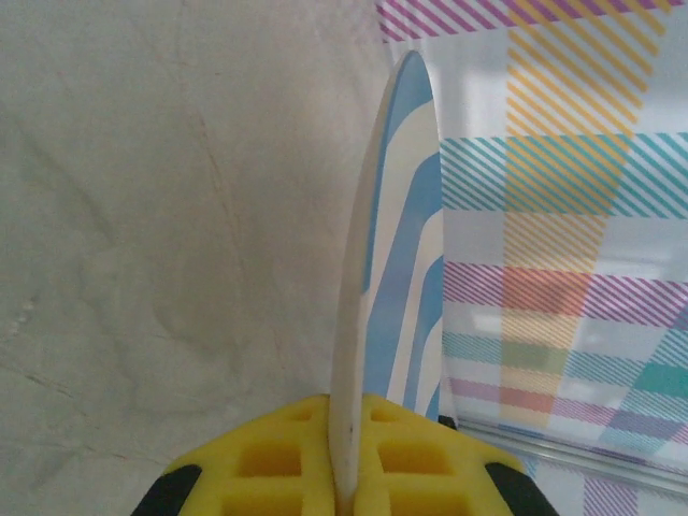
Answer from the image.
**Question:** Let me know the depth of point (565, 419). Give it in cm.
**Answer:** I'd say 75.8 cm.

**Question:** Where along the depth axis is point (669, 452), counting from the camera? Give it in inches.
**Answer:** It's about 28.5 in away.

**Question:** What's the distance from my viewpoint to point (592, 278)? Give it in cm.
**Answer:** Roughly 43.8 cm.

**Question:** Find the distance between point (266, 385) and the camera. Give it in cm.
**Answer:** The camera is 19.5 cm from point (266, 385).

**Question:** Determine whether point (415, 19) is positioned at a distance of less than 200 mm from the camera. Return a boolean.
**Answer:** False

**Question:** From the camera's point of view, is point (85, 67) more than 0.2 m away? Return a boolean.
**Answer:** False

